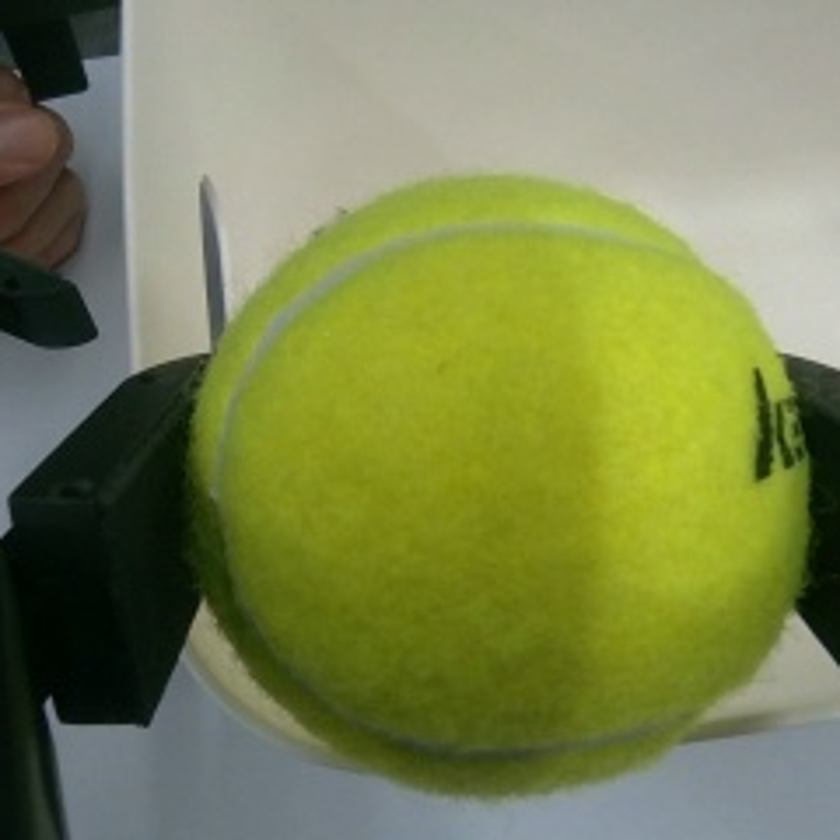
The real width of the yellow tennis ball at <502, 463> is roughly 2.5 inches.
